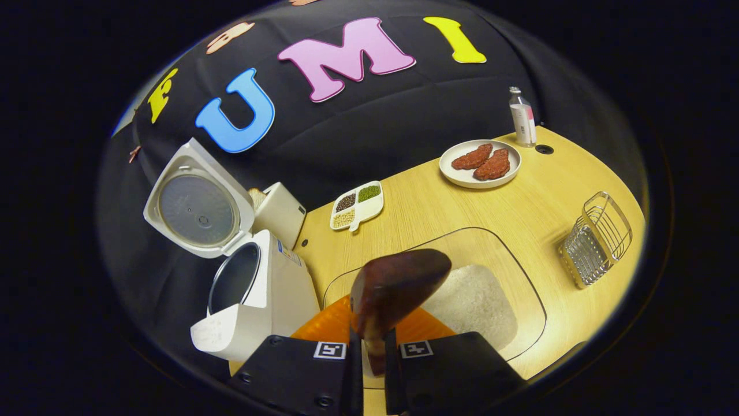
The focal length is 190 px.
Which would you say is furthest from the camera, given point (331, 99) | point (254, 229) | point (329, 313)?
point (331, 99)

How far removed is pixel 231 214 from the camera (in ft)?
0.889

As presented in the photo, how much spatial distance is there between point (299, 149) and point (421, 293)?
24.56 inches

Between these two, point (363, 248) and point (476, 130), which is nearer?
point (363, 248)

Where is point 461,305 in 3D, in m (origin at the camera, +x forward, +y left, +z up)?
(0.181, -0.109, -0.128)

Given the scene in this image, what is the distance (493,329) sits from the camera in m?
0.131

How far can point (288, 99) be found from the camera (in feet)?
1.437

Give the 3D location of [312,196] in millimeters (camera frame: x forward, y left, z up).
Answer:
(683, 227, 71)

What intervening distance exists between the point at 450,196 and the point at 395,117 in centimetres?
34.8

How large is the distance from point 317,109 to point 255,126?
0.736ft

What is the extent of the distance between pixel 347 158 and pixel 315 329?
0.594m

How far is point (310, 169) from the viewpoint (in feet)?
2.006

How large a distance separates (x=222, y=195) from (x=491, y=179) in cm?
52.6

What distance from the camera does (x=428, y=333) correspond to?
0.253 feet

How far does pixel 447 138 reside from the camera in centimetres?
57.1

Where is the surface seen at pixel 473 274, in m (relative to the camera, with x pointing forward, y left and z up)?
(0.205, -0.133, -0.092)

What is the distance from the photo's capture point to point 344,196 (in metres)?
0.558

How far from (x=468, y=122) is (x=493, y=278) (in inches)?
23.91

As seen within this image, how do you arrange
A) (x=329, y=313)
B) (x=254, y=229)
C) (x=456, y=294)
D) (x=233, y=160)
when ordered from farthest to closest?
(x=233, y=160) → (x=254, y=229) → (x=456, y=294) → (x=329, y=313)

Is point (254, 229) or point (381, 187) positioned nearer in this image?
point (254, 229)

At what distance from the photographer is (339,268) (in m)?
0.364

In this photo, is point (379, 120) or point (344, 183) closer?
point (379, 120)

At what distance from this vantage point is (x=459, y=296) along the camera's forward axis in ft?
0.627
